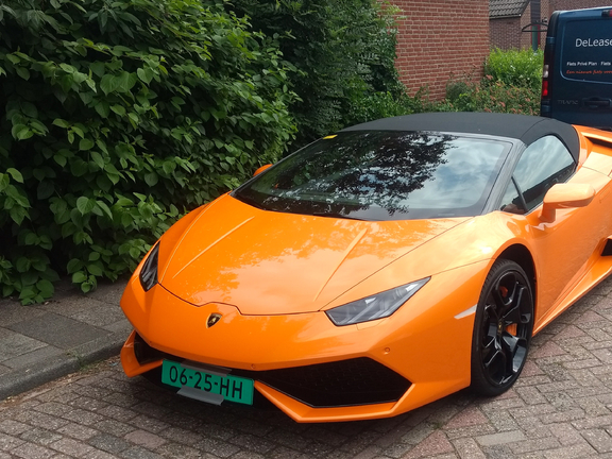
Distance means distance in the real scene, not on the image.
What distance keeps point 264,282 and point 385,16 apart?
8185 millimetres

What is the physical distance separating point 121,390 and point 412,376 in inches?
62.3

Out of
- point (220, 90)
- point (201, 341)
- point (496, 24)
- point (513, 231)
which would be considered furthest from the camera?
point (496, 24)

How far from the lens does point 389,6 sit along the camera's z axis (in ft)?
35.3

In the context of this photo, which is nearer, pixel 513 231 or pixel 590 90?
pixel 513 231

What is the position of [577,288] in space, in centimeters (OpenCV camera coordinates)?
(167, 36, 442)

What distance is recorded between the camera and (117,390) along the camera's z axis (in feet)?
12.2

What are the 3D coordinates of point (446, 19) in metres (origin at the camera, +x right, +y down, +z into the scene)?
(2.76, -4.11, 14.11)

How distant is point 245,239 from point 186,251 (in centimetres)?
31

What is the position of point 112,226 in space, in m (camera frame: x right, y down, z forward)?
(-1.35, -0.02, 5.05)

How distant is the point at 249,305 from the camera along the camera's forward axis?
312 centimetres

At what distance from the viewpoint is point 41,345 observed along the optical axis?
4.11 metres

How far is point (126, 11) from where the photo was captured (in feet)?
16.8

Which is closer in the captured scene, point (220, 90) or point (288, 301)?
point (288, 301)

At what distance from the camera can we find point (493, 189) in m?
3.79

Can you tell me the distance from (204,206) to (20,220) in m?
1.19

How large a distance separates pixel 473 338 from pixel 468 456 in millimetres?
514

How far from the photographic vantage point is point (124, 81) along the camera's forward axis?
479cm

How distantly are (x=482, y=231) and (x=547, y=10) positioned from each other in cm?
3690

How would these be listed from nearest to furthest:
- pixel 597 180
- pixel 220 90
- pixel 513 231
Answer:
pixel 513 231
pixel 597 180
pixel 220 90

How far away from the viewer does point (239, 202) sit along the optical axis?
4.17m

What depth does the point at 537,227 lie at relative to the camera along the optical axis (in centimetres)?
387

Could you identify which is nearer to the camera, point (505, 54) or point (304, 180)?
point (304, 180)
